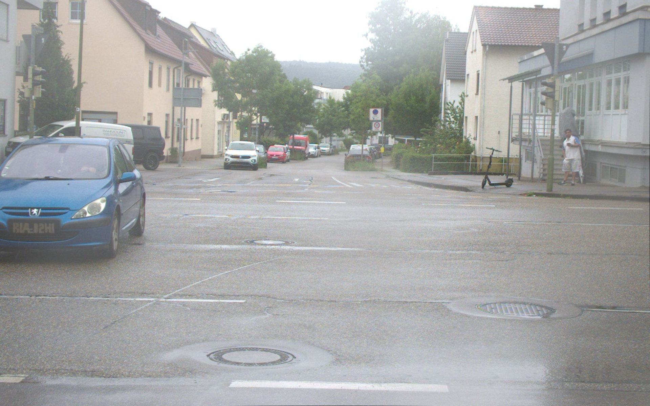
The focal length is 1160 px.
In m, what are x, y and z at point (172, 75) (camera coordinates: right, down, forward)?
(-8.82, -7.17, 67.93)

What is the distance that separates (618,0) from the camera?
124 feet

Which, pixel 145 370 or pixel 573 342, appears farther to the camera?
pixel 573 342

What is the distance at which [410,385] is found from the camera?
8.31m

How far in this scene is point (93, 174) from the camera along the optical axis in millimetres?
14355

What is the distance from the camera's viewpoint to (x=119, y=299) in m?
11.8

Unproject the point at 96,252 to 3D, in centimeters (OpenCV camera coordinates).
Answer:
(-292, 69, 1493)

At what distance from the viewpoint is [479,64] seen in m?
76.5

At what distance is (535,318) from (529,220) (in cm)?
986

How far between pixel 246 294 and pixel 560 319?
3266mm

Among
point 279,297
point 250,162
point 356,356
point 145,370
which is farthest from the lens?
point 250,162

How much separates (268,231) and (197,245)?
77.8 inches

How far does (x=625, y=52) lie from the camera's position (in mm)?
35430

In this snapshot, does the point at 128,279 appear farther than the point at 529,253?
No

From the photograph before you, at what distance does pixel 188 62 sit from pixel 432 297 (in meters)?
63.7

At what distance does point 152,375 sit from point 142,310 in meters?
2.71

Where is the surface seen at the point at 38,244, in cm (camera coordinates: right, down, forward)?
(-350, 56, 1429)

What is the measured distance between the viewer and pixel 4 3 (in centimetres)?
4044

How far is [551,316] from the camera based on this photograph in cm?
1120

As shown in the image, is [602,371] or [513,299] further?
[513,299]

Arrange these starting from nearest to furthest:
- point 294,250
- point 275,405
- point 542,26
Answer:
point 275,405, point 294,250, point 542,26

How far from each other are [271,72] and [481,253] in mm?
56516

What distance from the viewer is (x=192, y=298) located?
1193cm
